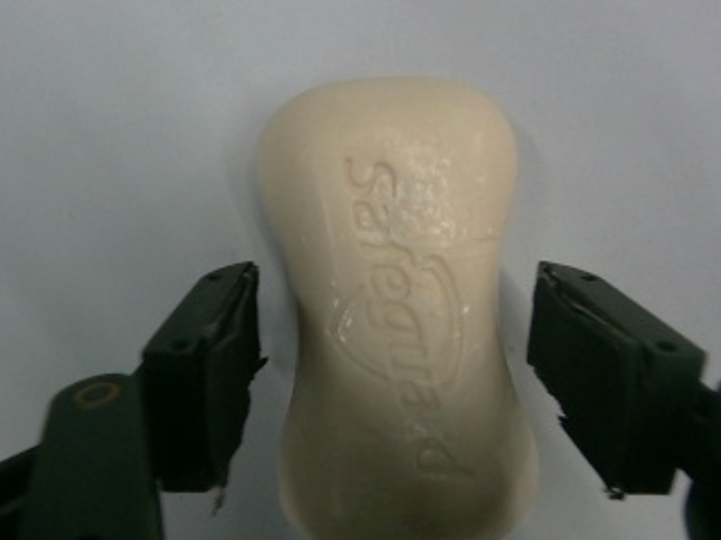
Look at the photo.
**How much depth separates the surface at (x=228, y=421) from the mat at (x=46, y=145)? I need it in inches.**
1.5 inches

**distance the mat at (x=46, y=145) and the surface at (x=300, y=383)
I need it in inches.**
3.2 inches

**Depth order question: does the surface at (x=12, y=311) come after the surface at (x=399, y=322) going away from the camera?**
yep

**Depth reading at the surface at (x=526, y=86)? I need it in inches.**
4.6 inches

